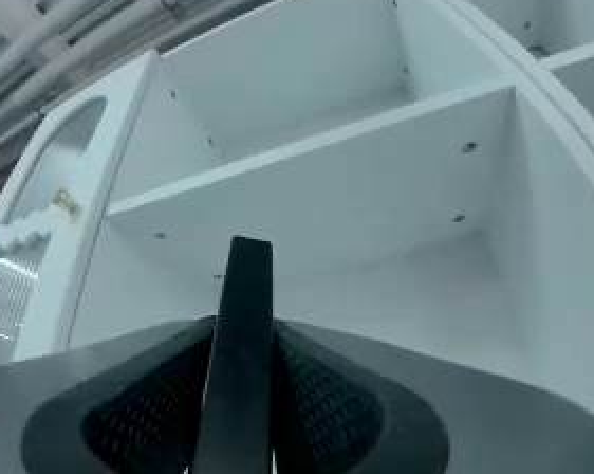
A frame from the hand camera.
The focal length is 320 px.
Can you measure pixel (x=307, y=56) to pixel (x=184, y=189)?
[A] 353 millimeters
[B] 730 millimeters
Answer: [A] 353 millimeters
Compute the depth of pixel (x=307, y=56) in camera coordinates.
[A] 477 millimeters
[B] 236 millimeters
Answer: [A] 477 millimeters
Pixel (x=182, y=28) vs pixel (x=394, y=24): how much deeper into the scene is the first?
[A] 502 millimeters
[B] 785 millimeters
Answer: [A] 502 millimeters
How much distance separates the camera from pixel (x=168, y=420)?
[A] 54 millimeters
[B] 81 millimeters
Answer: [B] 81 millimeters
